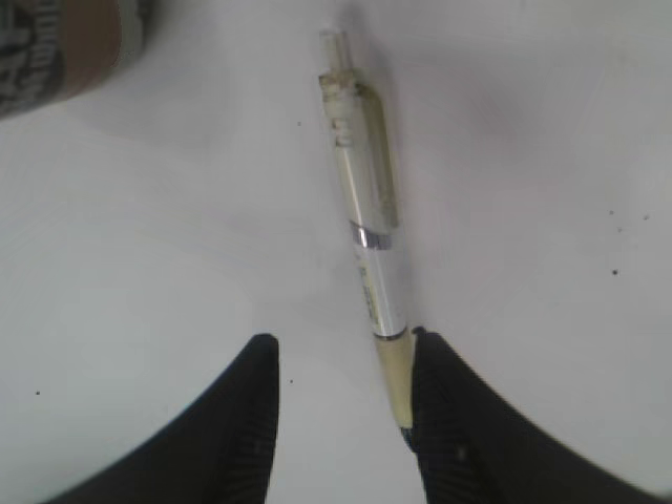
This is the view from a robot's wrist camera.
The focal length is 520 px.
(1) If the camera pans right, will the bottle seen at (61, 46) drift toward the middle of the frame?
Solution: No
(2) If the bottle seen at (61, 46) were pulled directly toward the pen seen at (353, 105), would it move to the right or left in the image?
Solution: Right
